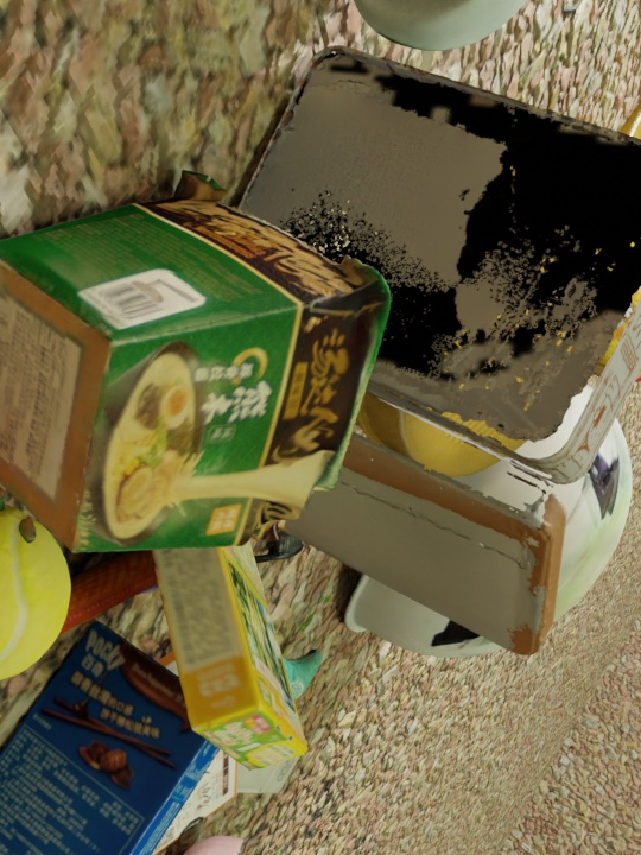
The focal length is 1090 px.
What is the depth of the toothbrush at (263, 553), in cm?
60.3
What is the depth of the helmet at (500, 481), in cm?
81.6
